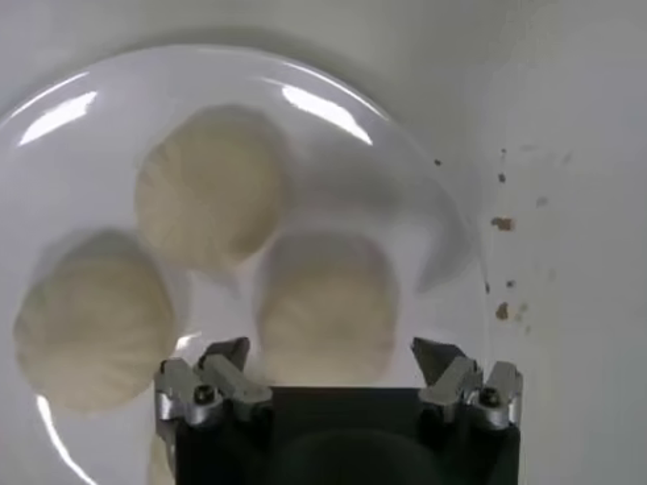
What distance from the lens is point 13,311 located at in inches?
9.20

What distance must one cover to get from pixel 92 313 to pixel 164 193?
0.231 ft

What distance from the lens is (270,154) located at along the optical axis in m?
0.250

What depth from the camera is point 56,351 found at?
20.8 cm

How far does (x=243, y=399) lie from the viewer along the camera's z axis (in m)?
0.145

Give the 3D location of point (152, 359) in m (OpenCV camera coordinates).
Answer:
(-0.092, 0.062, 0.229)

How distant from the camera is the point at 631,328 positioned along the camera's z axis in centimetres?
30.9

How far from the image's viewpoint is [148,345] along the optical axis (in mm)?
227

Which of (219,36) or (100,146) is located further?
(219,36)

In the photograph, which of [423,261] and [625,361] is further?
[625,361]

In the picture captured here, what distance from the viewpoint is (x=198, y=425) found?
5.43 inches

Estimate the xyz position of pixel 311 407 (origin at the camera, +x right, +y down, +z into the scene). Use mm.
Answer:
(-4, 58, 153)

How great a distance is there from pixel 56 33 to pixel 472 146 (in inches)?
10.30

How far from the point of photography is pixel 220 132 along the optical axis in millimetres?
241

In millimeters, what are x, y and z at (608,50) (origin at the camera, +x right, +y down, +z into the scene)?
(196, -132, 306)

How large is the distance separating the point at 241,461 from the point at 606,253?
0.948ft

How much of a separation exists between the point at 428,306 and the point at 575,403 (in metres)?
0.135

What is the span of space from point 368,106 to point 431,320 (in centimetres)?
13.3

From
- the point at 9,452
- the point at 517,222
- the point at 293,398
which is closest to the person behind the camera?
the point at 293,398

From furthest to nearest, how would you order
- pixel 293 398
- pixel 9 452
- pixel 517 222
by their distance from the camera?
pixel 517 222 > pixel 9 452 > pixel 293 398

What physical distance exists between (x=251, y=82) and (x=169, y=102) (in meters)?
0.047

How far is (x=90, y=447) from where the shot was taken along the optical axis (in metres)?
0.247

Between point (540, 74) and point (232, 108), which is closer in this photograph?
point (232, 108)
